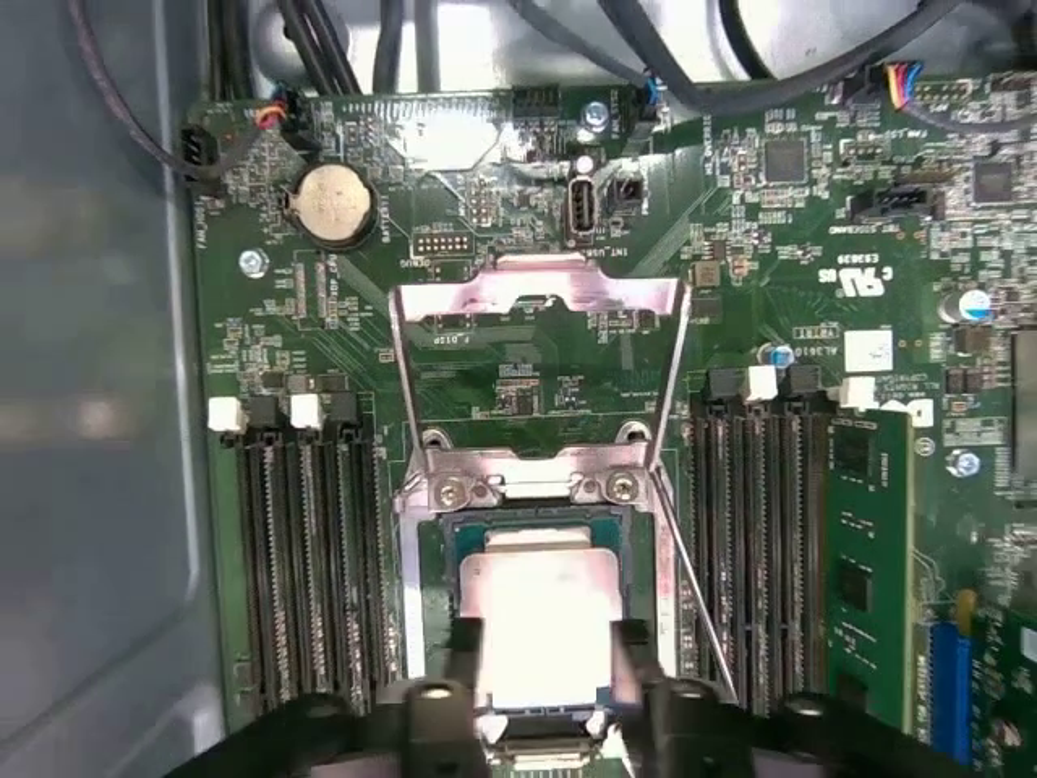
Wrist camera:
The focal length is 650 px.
the depth at the coin battery at (331, 201), in inches? Return JSON.

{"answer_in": 6.6}

need width of the coin battery at (331, 201)
Report lengths in inches. Return JSON.

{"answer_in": 0.9}

Report the depth value at the green memory card at (857, 551). Report lengths in inches. Return JSON.

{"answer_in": 6.3}

